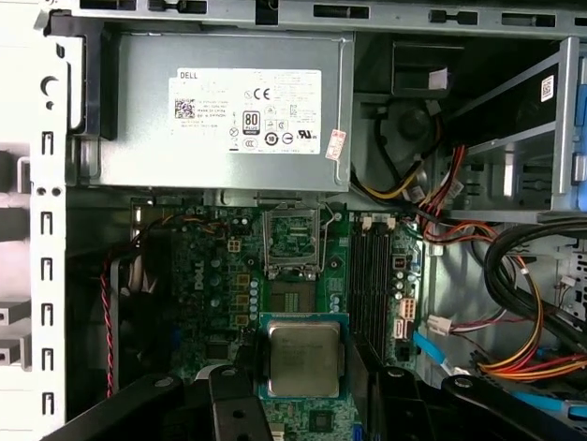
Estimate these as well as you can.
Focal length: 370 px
### Tell me the distance from the viewpoint to pixel (230, 383). Measure in millimeters.
98 mm

### Please tell me whether pixel (249, 360) or pixel (288, 111) is farther from the camera.
pixel (288, 111)

### Pixel (506, 78) is how far from the camera, in millimeters?
249 mm

### Which has the lower depth value, pixel (260, 170) or pixel (162, 213)?
pixel (260, 170)

### What is the Euclidean distance between pixel (249, 360) and pixel (162, 213), in millimeters?
230 mm

### How far back from the lens is pixel (126, 107), in millimeters?
190 mm

### Pixel (260, 170) and pixel (230, 383): distance, in millimeters?
117 mm

